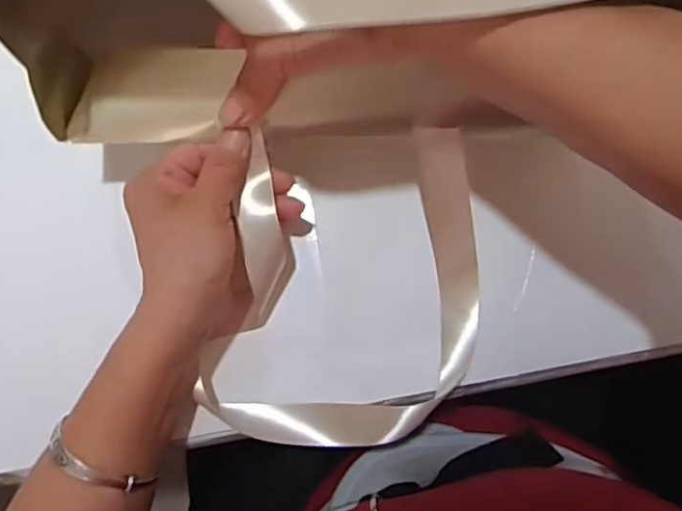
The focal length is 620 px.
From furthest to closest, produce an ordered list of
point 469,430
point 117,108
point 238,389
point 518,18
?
1. point 469,430
2. point 238,389
3. point 117,108
4. point 518,18

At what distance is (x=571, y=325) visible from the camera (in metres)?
0.383

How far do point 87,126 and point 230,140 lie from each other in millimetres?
80

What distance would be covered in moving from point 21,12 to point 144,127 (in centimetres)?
8.9

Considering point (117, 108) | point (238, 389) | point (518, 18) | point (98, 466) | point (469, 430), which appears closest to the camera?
point (518, 18)

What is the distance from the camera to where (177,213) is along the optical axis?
316 mm

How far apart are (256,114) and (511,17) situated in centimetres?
13.7

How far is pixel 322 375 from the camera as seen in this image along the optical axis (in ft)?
1.281

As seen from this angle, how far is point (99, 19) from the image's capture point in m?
0.325

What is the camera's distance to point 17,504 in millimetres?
315

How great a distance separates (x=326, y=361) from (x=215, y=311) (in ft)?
0.294

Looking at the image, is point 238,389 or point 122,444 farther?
point 238,389

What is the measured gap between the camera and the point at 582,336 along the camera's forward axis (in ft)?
1.255

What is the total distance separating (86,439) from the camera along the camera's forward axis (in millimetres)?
312

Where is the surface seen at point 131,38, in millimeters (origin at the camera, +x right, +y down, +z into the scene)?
(-113, -118, 336)

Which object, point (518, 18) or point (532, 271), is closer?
point (518, 18)

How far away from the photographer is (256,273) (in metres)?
0.352

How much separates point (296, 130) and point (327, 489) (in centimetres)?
24.9

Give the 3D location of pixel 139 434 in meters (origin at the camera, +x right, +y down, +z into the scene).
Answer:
(-0.105, 0.093, 0.321)

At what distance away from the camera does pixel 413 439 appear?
451 mm

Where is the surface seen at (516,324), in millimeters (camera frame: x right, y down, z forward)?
(109, 43, 390)

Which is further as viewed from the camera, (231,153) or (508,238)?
(508,238)

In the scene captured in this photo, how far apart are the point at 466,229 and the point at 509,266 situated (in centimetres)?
4.1
